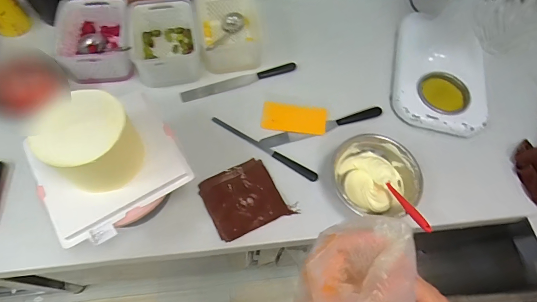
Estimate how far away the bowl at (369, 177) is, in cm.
72.7
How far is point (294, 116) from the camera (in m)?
0.806
